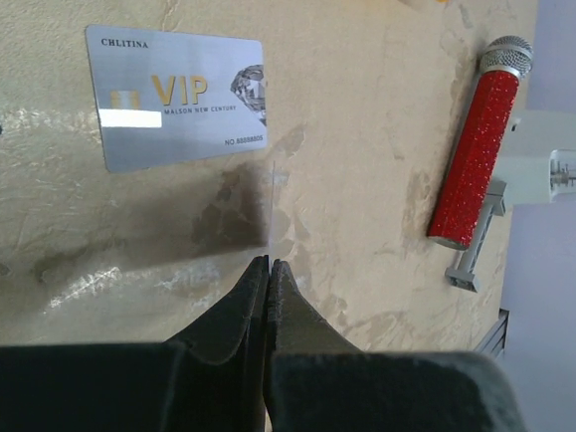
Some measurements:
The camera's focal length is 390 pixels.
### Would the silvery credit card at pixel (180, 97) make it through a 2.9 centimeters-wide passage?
no

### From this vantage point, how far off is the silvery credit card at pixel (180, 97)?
around 16.7 centimeters

